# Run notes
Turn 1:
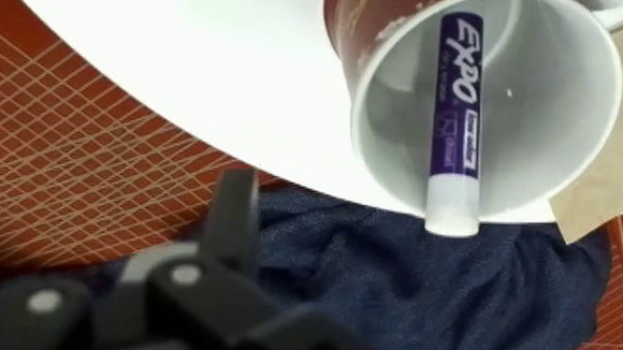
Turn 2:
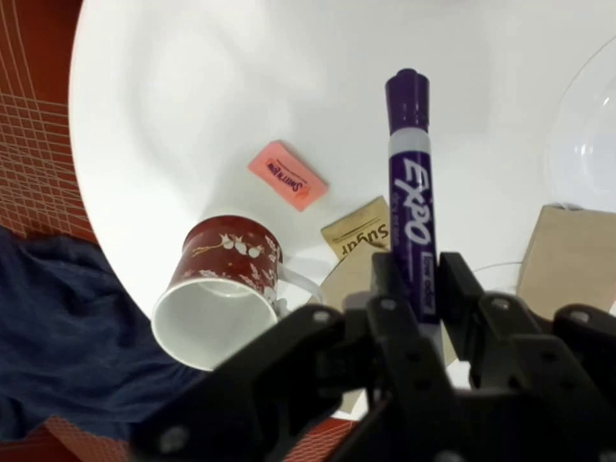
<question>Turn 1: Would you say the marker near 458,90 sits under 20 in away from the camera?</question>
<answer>yes</answer>
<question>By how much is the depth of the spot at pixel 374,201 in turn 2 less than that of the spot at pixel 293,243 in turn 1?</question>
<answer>12.9 in</answer>
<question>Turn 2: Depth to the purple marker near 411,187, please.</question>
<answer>about 6.7 in</answer>
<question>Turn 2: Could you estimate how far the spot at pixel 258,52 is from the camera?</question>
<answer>about 13.4 in</answer>
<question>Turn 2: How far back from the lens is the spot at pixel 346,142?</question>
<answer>about 14.8 in</answer>
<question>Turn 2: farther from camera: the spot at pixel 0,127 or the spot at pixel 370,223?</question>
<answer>the spot at pixel 0,127</answer>
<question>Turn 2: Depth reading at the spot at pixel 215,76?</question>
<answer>about 13.8 in</answer>
